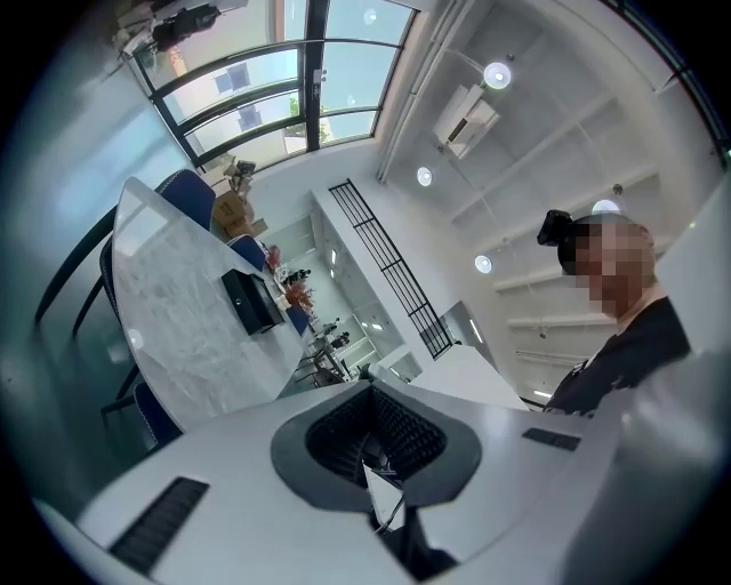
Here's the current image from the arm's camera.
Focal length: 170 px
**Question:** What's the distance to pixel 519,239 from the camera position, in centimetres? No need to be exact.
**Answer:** 382

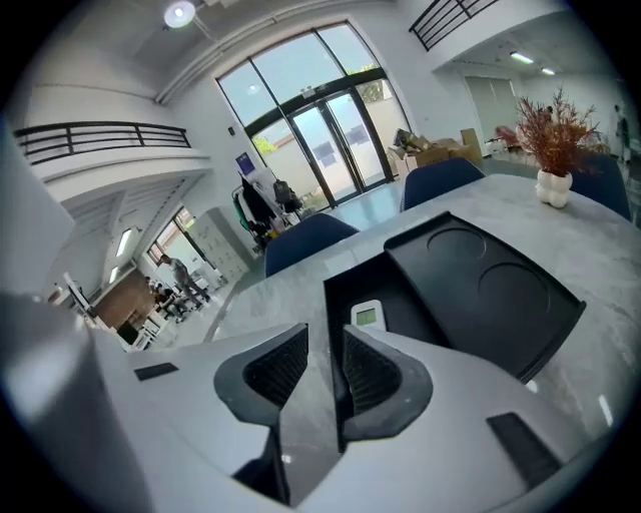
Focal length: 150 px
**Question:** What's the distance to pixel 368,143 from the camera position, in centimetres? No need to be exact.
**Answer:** 295

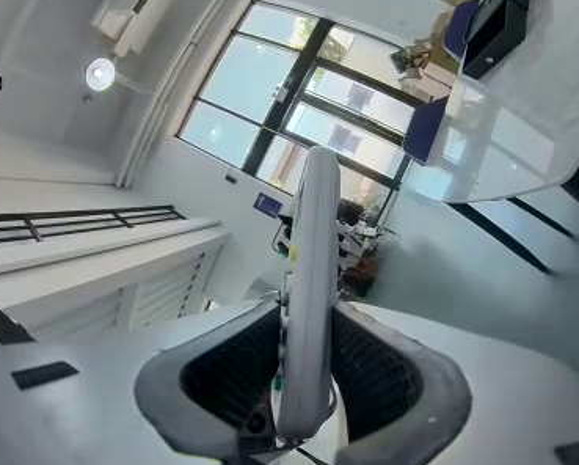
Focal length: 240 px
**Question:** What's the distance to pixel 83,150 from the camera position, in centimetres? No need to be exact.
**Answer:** 364

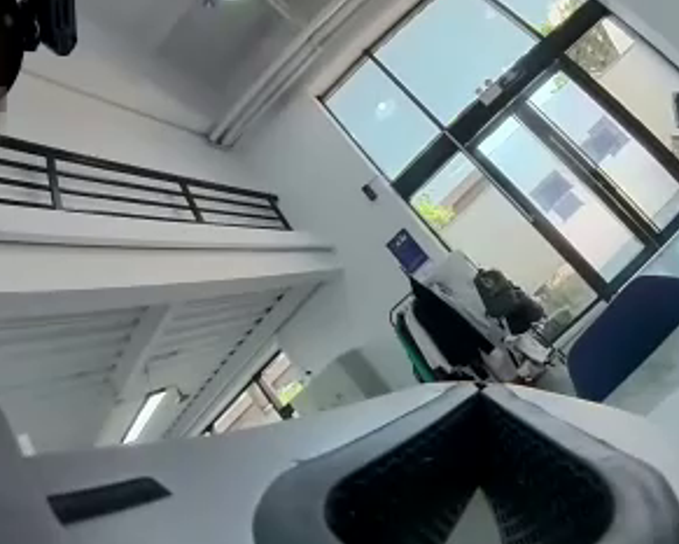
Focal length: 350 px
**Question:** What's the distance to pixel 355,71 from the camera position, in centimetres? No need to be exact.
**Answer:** 433

